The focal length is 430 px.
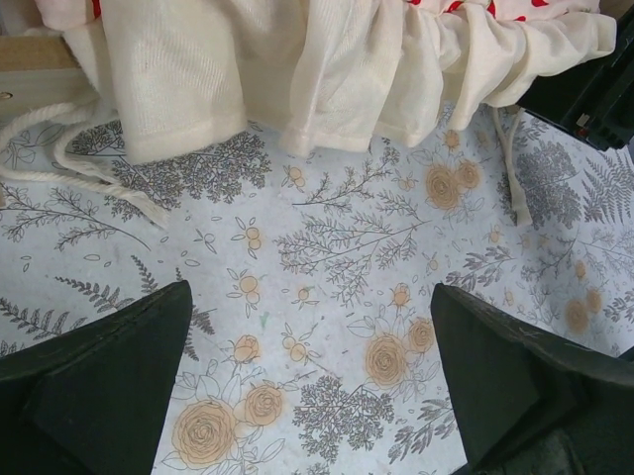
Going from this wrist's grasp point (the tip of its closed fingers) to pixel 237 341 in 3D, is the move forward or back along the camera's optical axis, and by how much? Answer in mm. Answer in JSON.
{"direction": "forward", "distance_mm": 138}

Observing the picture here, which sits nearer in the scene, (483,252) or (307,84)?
(307,84)

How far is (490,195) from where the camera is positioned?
17.10 inches

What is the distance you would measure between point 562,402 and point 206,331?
240 mm

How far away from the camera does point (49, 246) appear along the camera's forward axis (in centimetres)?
24.7

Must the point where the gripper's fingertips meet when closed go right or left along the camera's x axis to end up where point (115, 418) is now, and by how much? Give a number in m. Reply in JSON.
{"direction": "left", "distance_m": 0.043}

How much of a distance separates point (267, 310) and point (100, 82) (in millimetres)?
187

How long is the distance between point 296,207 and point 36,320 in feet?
0.60

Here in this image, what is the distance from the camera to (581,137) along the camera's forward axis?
0.36 meters

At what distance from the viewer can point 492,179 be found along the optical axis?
44.2 centimetres

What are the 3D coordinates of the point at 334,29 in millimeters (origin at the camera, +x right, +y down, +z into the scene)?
(6, -77, 157)

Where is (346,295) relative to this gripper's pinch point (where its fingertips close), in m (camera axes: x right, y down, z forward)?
(0.025, 0.025, 0.184)

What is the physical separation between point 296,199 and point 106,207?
13.3 cm

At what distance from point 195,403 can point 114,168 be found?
0.520 ft

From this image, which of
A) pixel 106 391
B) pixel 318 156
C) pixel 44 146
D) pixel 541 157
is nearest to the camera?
pixel 106 391

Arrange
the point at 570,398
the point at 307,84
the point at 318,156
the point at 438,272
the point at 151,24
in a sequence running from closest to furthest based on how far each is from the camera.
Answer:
1. the point at 570,398
2. the point at 151,24
3. the point at 307,84
4. the point at 318,156
5. the point at 438,272

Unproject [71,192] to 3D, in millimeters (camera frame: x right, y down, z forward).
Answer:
(-149, -27, 258)

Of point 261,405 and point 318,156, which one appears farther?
point 318,156

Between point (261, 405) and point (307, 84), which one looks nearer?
point (307, 84)

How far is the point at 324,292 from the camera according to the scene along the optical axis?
325mm

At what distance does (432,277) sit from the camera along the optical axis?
14.86 inches

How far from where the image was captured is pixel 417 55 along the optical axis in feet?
0.77

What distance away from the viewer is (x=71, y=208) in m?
0.26

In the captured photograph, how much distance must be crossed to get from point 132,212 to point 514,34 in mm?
270

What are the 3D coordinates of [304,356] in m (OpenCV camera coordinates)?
(-0.009, 0.086, 0.307)

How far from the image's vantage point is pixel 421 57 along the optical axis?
235mm

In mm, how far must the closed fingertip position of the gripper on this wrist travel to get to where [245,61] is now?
106
